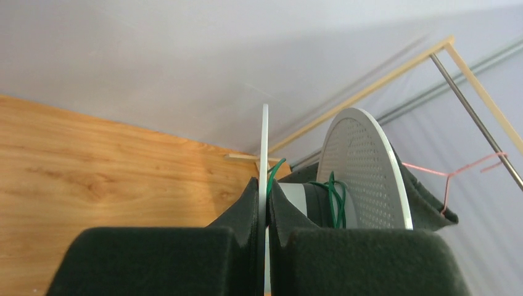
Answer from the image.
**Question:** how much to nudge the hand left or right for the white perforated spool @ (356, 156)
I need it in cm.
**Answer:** Right by 5.9 centimeters

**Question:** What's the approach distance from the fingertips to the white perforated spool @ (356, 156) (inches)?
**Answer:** About 1.1 inches

